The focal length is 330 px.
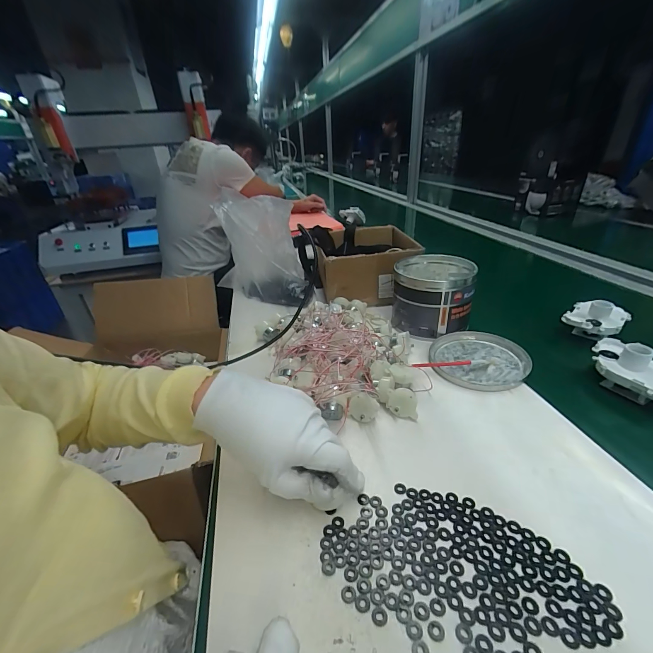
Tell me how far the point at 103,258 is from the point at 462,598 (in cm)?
174.1

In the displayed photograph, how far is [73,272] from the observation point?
1.485 meters

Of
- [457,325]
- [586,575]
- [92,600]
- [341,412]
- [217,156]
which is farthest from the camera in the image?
[217,156]

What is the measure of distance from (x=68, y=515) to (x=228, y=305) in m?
0.604

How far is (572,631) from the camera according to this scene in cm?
20.2

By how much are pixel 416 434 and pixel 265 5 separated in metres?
2.752

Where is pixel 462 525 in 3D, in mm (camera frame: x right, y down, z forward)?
(114, 167, 266)

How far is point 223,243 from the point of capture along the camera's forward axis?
1.300 meters

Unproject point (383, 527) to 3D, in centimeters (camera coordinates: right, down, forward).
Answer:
(4.9, 17.0, 26.9)

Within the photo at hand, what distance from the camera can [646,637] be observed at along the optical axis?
0.196m

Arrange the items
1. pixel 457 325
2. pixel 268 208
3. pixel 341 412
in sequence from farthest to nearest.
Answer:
pixel 268 208
pixel 457 325
pixel 341 412

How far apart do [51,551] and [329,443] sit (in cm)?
18.0

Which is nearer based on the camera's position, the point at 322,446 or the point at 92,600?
the point at 92,600

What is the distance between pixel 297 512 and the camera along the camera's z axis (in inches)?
11.30

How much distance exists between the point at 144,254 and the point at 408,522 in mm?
1588

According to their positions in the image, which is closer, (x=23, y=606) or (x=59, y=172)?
(x=23, y=606)

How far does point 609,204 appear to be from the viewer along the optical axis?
130.3cm

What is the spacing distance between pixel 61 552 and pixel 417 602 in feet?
0.731

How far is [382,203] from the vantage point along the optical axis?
190.7 centimetres

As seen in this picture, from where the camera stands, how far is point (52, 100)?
1.515 metres

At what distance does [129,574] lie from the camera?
0.202 meters

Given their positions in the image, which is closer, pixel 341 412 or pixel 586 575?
pixel 586 575

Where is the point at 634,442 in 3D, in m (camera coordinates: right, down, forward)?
(0.564, 0.213, 0.581)
